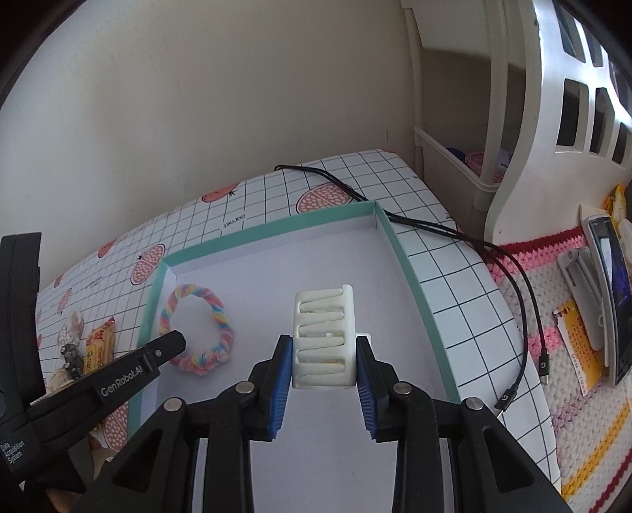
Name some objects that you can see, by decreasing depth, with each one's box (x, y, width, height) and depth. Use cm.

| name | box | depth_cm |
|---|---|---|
| pastel fuzzy hair tie | [159, 284, 75, 92] | 16.1 |
| white tray | [129, 204, 318, 309] | 12.1 |

